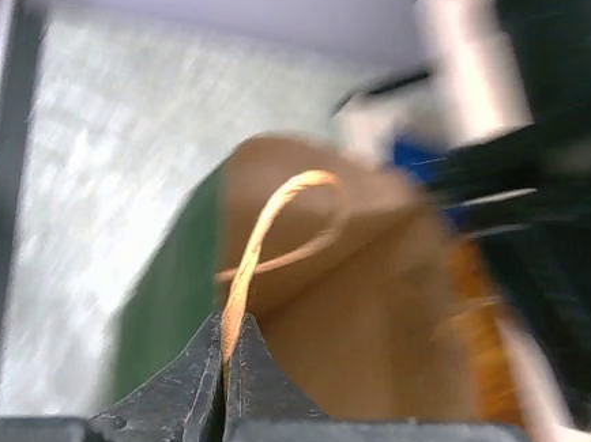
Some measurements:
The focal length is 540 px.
Any idea how far the spot at pixel (0, 199) is from the spot at pixel (556, 431)?
A. 363 mm
B. 547 mm
C. 825 mm
D. 1245 mm
Answer:
B
How far does the spot at pixel (22, 117) lie from the point of view of this shot?
A. 580 mm
B. 349 mm
C. 210 mm
D. 963 mm
Answer:
A
The spot at pixel (459, 33) to the spot at pixel (174, 396), how far?
A. 948 mm
B. 540 mm
Answer:
B
